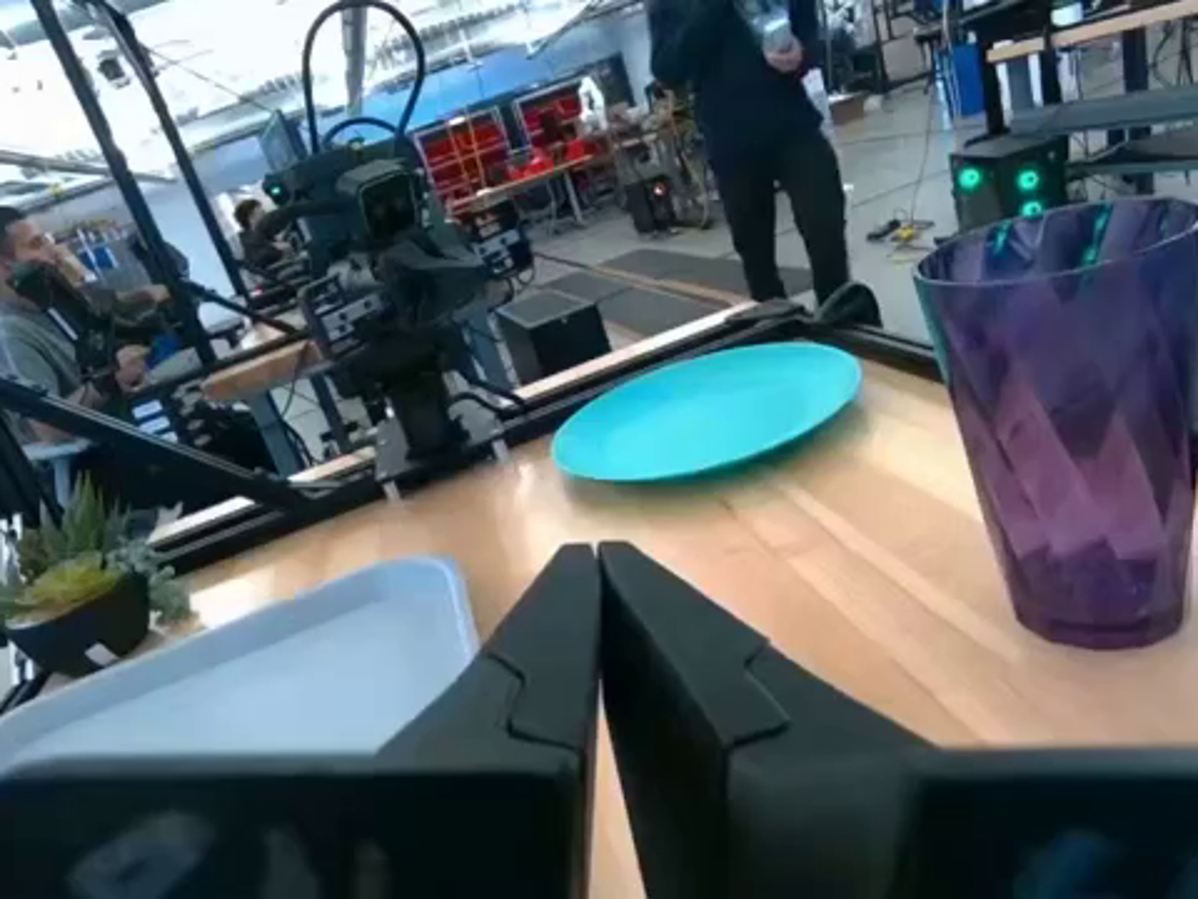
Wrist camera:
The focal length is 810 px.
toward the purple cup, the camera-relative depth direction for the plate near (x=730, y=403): closer
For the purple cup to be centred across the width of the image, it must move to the left.
